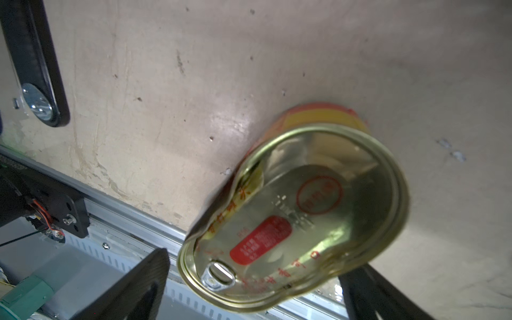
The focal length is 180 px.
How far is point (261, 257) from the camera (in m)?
0.10
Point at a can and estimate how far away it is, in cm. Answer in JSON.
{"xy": [308, 210], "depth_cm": 7.7}
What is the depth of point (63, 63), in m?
0.14
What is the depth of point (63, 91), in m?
0.15
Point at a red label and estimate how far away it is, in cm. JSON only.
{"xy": [272, 231], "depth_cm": 8.7}
